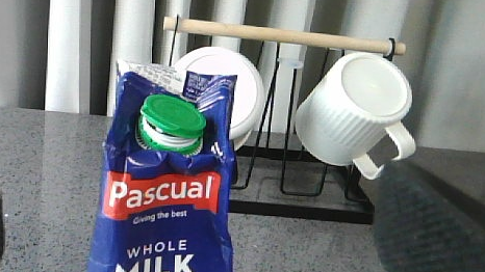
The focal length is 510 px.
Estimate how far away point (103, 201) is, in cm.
21.6
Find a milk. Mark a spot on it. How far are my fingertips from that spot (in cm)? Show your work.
Where the fingertips would meet: pixel (196, 221), depth: about 11.6 cm
Milk: pixel (168, 233), depth: about 22.7 cm
Forward = object depth - fingertip depth = 22.7 - 11.6 = 11.1 cm
Right of the fingertips: about -1.3 cm
Down from the fingertips: about 3.7 cm
Distance = sqrt(forward^2 + right^2 + down^2) = sqrt(11.1^2 + (-1.3)^2 + 3.7^2) = 11.8 cm
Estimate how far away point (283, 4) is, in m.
0.653
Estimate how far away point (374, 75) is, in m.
0.468
